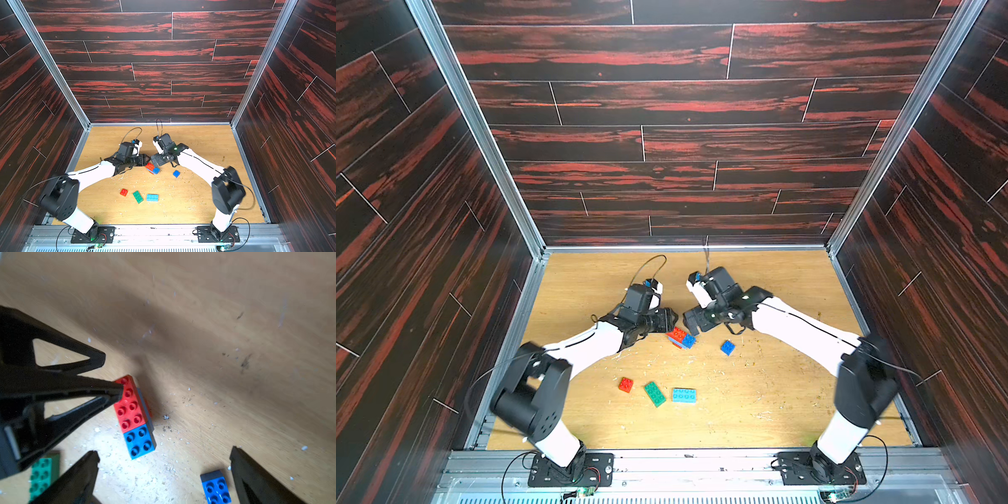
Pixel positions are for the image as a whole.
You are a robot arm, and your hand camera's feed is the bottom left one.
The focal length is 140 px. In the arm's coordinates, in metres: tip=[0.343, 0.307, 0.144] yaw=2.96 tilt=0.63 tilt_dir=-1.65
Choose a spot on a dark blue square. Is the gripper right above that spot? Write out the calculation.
Dark blue square: at (215, 488)
Going straight down, the gripper lands at: (166, 425)
Offset right in the image ≈ 0.065 m
Offset up in the image ≈ -0.072 m
Image right, in the arm's axes = (cos(yaw), sin(yaw)) = (cos(2.96), sin(2.96)) = (-0.984, 0.181)
Image up, in the arm's axes = (-sin(yaw), cos(yaw)) = (-0.181, -0.984)
Move = offset right × image right + offset up × image up = 0.065 × (-0.984, 0.181) + (-0.072) × (-0.181, -0.984) = (-0.051, 0.083) m
Goal = tip + move = (0.343, 0.307) + (-0.051, 0.083) = (0.292, 0.390) m
Length of the move = √((-0.051)² + 0.083²) = 0.097 m
Lined up (within 0.02 m)? 0.097 ≥ 0.02, so no
